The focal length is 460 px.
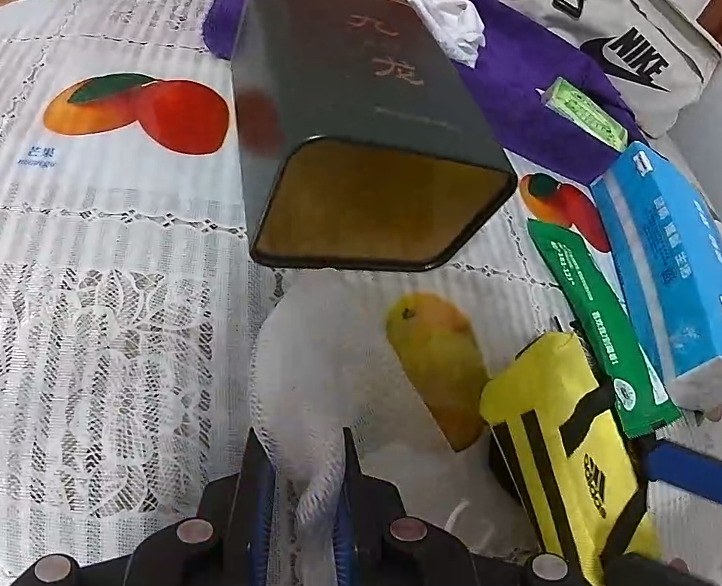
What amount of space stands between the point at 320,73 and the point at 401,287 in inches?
3.43

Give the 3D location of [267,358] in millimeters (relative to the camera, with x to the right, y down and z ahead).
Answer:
(-24, 17, 116)

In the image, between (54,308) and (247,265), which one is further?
(247,265)

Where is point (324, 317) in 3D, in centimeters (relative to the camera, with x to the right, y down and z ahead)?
(-1.1, 0.7, 13.7)

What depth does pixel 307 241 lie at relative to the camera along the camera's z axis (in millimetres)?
153

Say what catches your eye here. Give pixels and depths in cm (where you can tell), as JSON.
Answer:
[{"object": "fruit-print tablecloth", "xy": [4, 292], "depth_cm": 11.4}, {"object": "dark green tin", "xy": [366, 103], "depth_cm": 12.5}, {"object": "white mesh bag", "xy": [327, 373]}]

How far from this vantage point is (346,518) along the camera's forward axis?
0.268 feet

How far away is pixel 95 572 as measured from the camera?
6.1 cm

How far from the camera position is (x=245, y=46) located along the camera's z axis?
0.548 feet

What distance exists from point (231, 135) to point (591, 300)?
0.621 ft

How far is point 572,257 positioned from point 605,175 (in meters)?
0.101

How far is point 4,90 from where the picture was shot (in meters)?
0.150

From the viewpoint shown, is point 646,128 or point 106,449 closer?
point 106,449

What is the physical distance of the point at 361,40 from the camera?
0.476 feet

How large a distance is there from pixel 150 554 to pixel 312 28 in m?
0.158

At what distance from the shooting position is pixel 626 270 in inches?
10.05

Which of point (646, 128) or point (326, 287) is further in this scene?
point (646, 128)

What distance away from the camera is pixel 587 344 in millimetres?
212
